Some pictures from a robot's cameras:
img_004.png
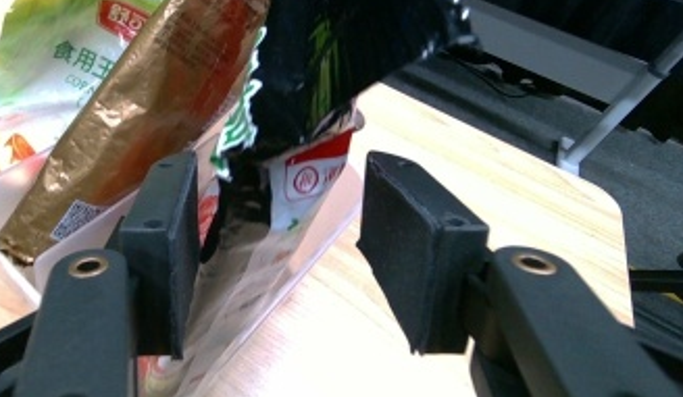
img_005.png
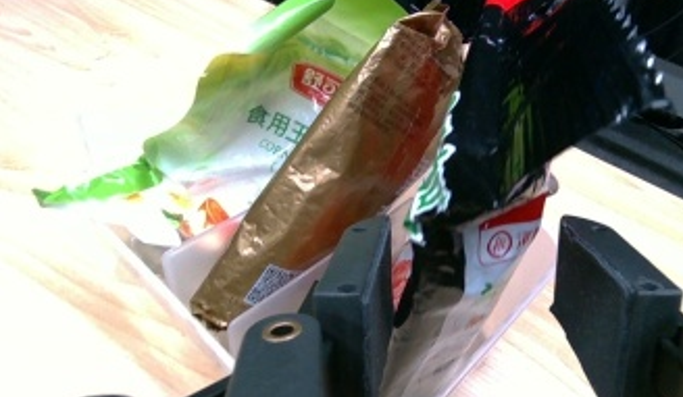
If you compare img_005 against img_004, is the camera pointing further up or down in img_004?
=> Down.
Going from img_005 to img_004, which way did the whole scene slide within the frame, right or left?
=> Left.
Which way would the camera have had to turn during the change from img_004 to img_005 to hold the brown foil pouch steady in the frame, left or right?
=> Right.
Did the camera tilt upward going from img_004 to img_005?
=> Yes.
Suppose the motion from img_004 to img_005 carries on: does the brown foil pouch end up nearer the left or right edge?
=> Right.
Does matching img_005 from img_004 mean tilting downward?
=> No.
